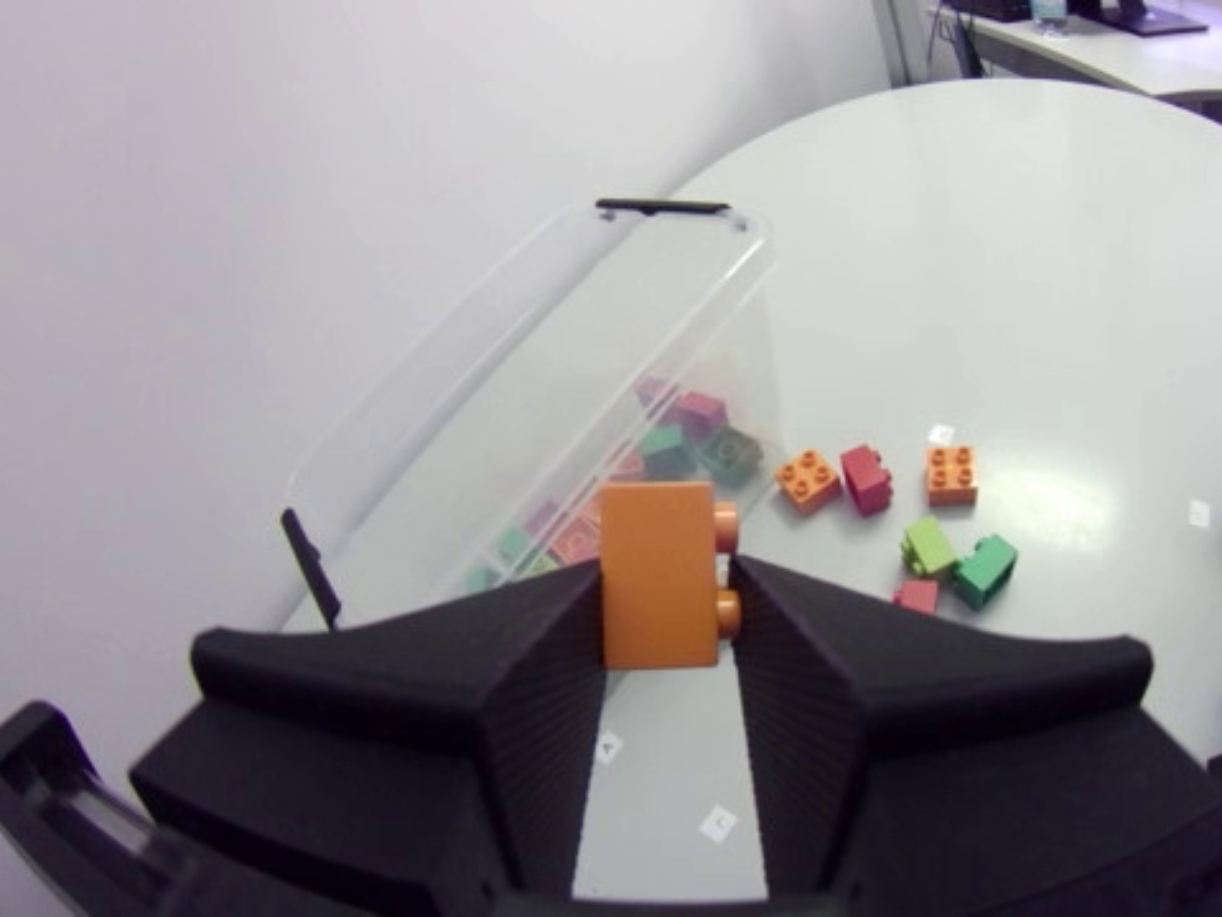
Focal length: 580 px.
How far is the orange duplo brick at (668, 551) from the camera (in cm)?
10.4
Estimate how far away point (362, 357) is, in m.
0.516
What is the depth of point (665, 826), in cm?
26.0
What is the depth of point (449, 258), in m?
0.563
